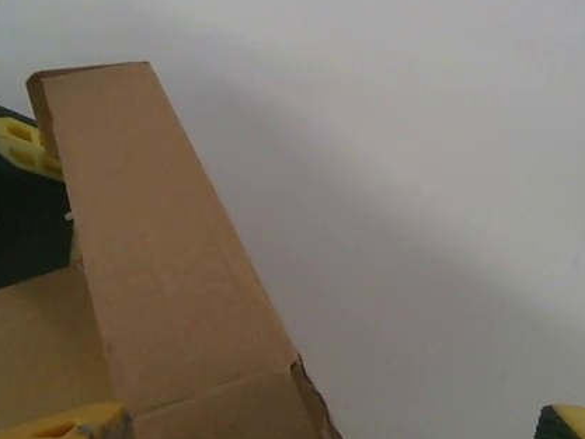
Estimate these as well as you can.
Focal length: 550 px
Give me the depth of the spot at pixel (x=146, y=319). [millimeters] It's roughly 126 millimeters from the lens.
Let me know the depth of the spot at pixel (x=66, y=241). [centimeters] Around 21.8 centimeters.
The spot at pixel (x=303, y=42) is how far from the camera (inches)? About 14.3 inches from the camera.
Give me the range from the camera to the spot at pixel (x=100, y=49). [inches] The camera is 14.6 inches from the spot at pixel (x=100, y=49).
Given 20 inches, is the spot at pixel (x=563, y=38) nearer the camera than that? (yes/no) yes
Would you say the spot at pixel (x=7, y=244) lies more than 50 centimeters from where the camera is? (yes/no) no
